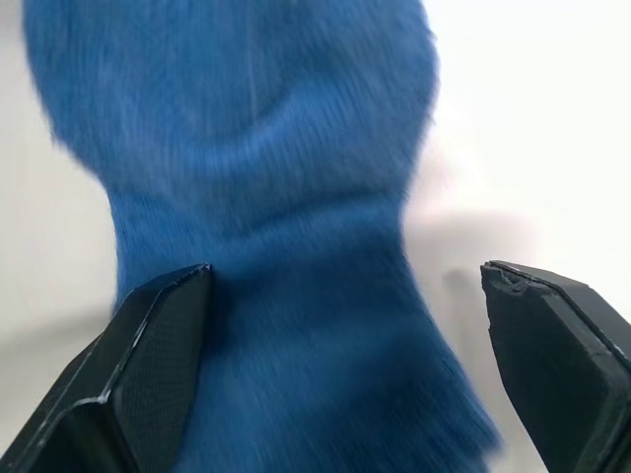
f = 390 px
> What's the camera's distance to the surface at (271, 432)?
8.4 cm
> How far from the camera would you say the surface at (239, 365) is?
9.0 cm
> the depth at the surface at (239, 447)?
8.3 cm
> Estimate the camera's range to the surface at (329, 353).
8.8 cm
> checking depth order, the surface at (32, 329) or the surface at (569, 357) nearer the camera?
The surface at (569, 357)
> What's the range from the camera to the surface at (53, 318)?
9.5 cm
